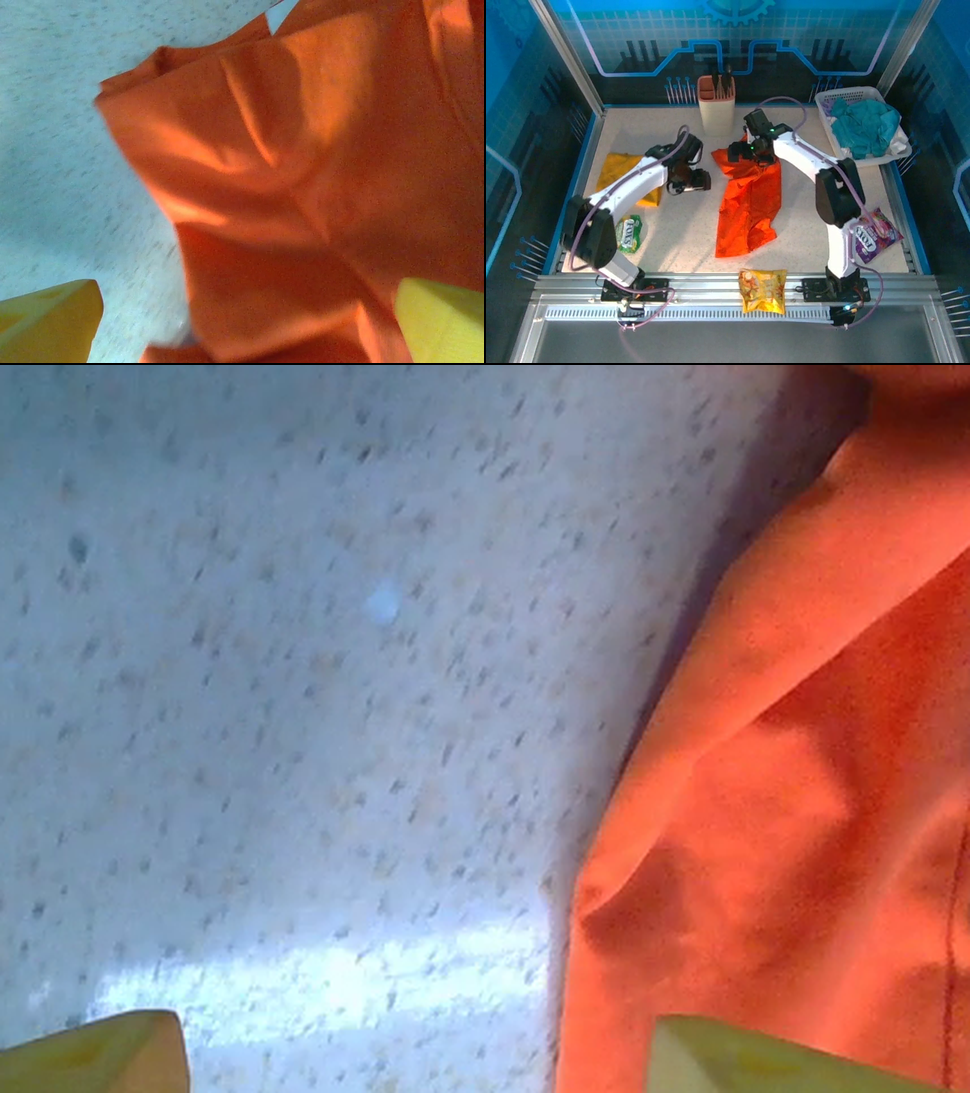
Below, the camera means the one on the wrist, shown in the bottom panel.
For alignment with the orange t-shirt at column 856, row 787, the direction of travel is right.
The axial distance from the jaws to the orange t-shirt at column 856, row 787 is 11.9 centimetres.
